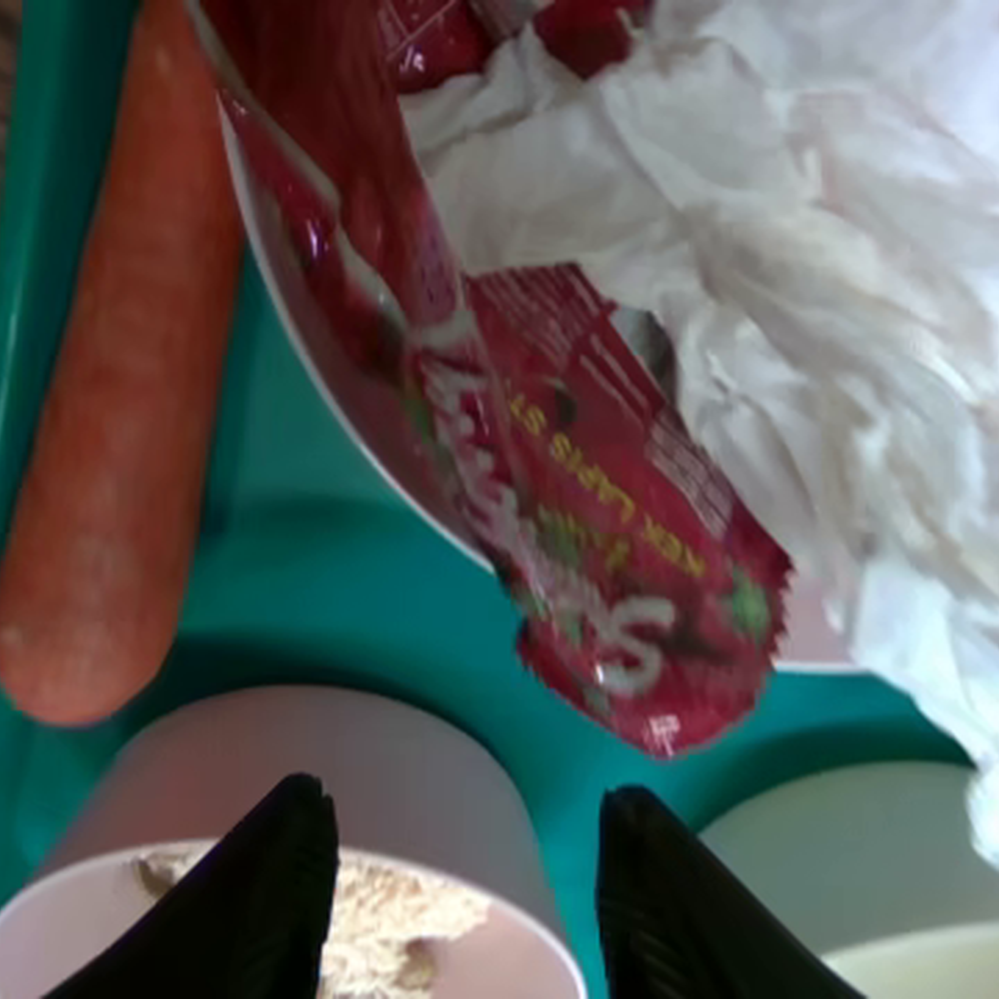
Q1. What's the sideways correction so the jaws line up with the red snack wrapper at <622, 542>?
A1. 0.8 inches to the right.

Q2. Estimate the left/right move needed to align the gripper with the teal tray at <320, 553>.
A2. 1.1 inches to the left.

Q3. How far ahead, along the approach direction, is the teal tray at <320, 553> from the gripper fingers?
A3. 3.1 inches.

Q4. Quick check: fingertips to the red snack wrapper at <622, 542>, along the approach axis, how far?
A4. 1.0 inches.

